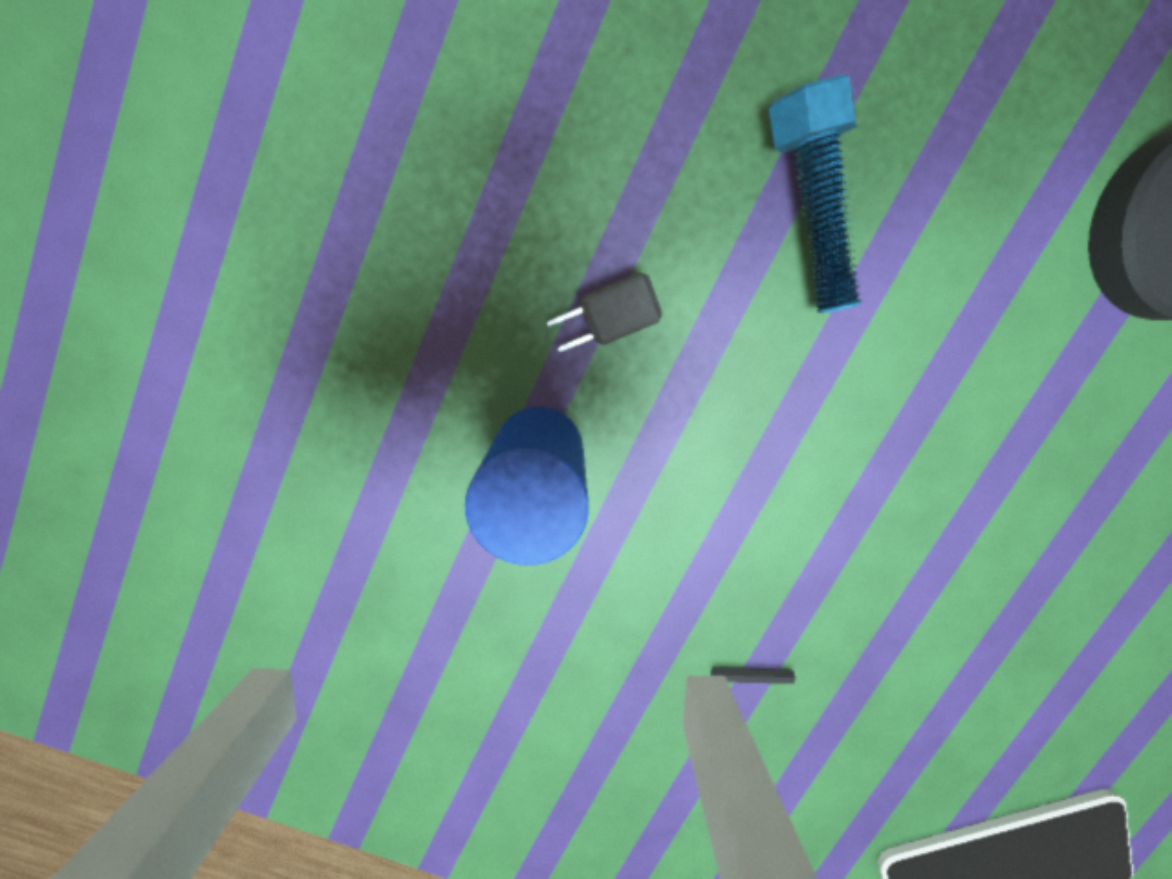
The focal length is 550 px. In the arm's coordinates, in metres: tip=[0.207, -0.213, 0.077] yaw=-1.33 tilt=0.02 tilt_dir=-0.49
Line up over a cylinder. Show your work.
Cylinder: at (530, 489)
Where the gripper would land: (527, 518)
Offset right in the image: about 0.002 m
Offset up in the image: about 0.011 m
Image right, in the arm's axes = (cos(yaw), sin(yaw)) = (cos(-1.33), sin(-1.33)) = (0.238, -0.971)
Image up, in the arm's axes = (-sin(yaw), cos(yaw)) = (0.971, 0.238)
Move = offset right * image right + offset up * image up = 0.002 * (0.238, -0.971) + 0.011 * (0.971, 0.238) = (0.011, 0.001) m
New position = tip + move = (0.207, -0.213) + (0.011, 0.001) = (0.218, -0.212) m
Length of the move = sqrt(0.011^2 + 0.001^2) = 0.011 m
Lined up before the move (within 0.02 m)? 0.011 < 0.02, so yes
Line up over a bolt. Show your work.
Bolt: at (821, 171)
Where the gripper would land: (527, 518)
Offset right in the image: about 0.121 m
Offset up in the image: about 0.136 m
Image right, in the arm's axes = (cos(yaw), sin(yaw)) = (cos(-1.33), sin(-1.33)) = (0.238, -0.971)
Image up, in the arm's axes = (-sin(yaw), cos(yaw)) = (0.971, 0.238)
Move = offset right * image right + offset up * image up = 0.121 * (0.238, -0.971) + 0.136 * (0.971, 0.238) = (0.161, -0.085) m
New position = tip + move = (0.207, -0.213) + (0.161, -0.085) = (0.368, -0.298) m
Length of the move = sqrt(0.161^2 + (-0.085)^2) = 0.182 m
Lined up before the move (within 0.02 m)? 0.182 >= 0.02, so no
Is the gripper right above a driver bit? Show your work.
Driver bit: at (755, 674)
Where the gripper would land: (527, 518)
Offset right in the image: about 0.124 m
Offset up in the image: about -0.123 m
Image right, in the arm's axes = (cos(yaw), sin(yaw)) = (cos(-1.33), sin(-1.33)) = (0.238, -0.971)
Image up, in the arm's axes = (-sin(yaw), cos(yaw)) = (0.971, 0.238)
Move = offset right * image right + offset up * image up = 0.124 * (0.238, -0.971) + (-0.123) * (0.971, 0.238) = (-0.090, -0.150) m
New position = tip + move = (0.207, -0.213) + (-0.090, -0.150) = (0.117, -0.363) m
Length of the move = sqrt((-0.090)^2 + (-0.150)^2) = 0.175 m
Lined up (within 0.02 m)? 0.175 >= 0.02, so no
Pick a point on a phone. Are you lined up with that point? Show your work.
Phone: at (1026, 845)
Where the gripper would land: (527, 518)
Offset right in the image: about 0.307 m
Offset up in the image: about -0.242 m
Image right, in the arm's axes = (cos(yaw), sin(yaw)) = (cos(-1.33), sin(-1.33)) = (0.238, -0.971)
Image up, in the arm's axes = (-sin(yaw), cos(yaw)) = (0.971, 0.238)
Move = offset right * image right + offset up * image up = 0.307 * (0.238, -0.971) + (-0.242) * (0.971, 0.238) = (-0.162, -0.356) m
New position = tip + move = (0.207, -0.213) + (-0.162, -0.356) = (0.045, -0.569) m
Length of the move = sqrt((-0.162)^2 + (-0.356)^2) = 0.391 m
Lined up (within 0.02 m)? 0.391 >= 0.02, so no
